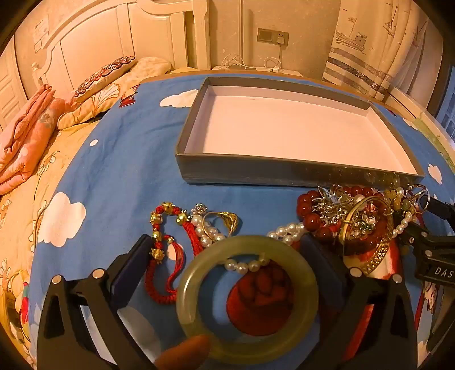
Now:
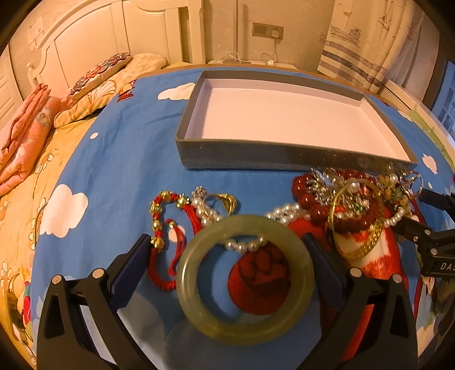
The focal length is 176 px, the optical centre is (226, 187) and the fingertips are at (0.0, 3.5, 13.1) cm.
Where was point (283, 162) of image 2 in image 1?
[288, 178]
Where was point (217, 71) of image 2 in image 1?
[221, 78]
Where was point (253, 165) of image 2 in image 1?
[257, 180]
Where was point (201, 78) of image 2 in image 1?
[205, 85]
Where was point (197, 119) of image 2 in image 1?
[199, 130]
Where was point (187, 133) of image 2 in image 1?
[187, 145]
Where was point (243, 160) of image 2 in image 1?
[246, 175]
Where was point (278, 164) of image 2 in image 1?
[282, 180]
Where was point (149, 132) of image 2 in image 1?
[150, 140]
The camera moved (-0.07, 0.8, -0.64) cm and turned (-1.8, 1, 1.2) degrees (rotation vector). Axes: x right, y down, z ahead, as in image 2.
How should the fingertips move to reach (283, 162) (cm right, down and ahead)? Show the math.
Match in image 1: (288, 178)
Lens distortion: small
Without the rotation = (288, 178) rotated by (1.8, -1, -1.2) degrees = (284, 171)
Disparity in y = 171 - 162 = 9 px, too small to triangulate
Depth by eye ≈ 13.8 cm
Right of the camera ≈ 4.7 cm
Down from the camera ≈ -2.0 cm
Offset = (right, down, depth) - fingertips = (4.7, -2.0, 13.8) - (0.0, 3.5, 13.1) = (4.7, -5.5, 0.7) cm
Would the fingertips close on that exact spot? no
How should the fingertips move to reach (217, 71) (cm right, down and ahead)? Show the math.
Match in image 1: (221, 78)
Lens distortion: too large to triangulate
Depth by eye ≈ 22.0 cm
Right of the camera ≈ -1.4 cm
Down from the camera ≈ -17.2 cm
Offset = (right, down, depth) - fingertips = (-1.4, -17.2, 22.0) - (0.0, 3.5, 13.1) = (-1.4, -20.7, 8.9) cm
Would the fingertips close on that exact spot? no
